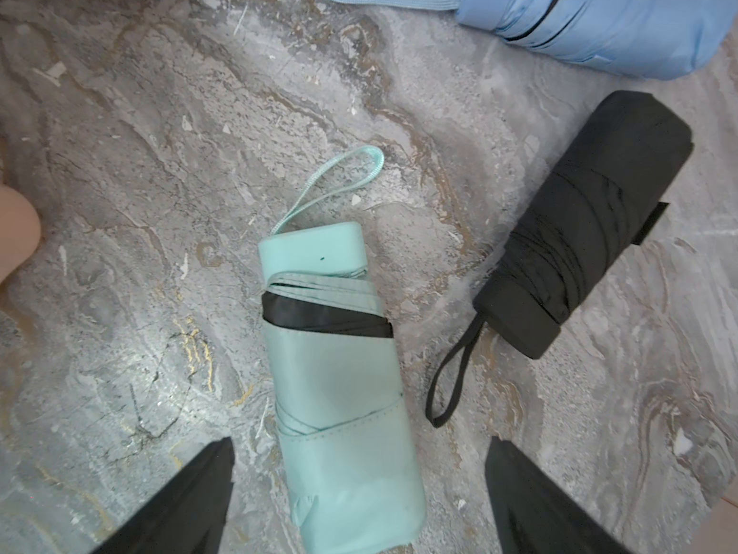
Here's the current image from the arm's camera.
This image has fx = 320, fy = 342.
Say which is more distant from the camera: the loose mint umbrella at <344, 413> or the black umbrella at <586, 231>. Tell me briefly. The black umbrella, it's more distant.
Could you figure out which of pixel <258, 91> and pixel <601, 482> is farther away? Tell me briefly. The farther one is pixel <601, 482>.
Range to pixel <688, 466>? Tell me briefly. Its depth is about 26.7 centimeters.
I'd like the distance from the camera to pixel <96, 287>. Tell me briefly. The depth is 15.9 centimeters.
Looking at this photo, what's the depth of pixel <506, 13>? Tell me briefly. The camera is 17.6 centimeters from pixel <506, 13>.
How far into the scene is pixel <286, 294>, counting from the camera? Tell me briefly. Somewhere near 15.2 centimeters.
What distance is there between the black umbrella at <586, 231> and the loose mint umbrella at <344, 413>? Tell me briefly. Approximately 16.6 centimeters.
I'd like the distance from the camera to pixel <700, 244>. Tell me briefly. I'd estimate 25.5 centimeters.
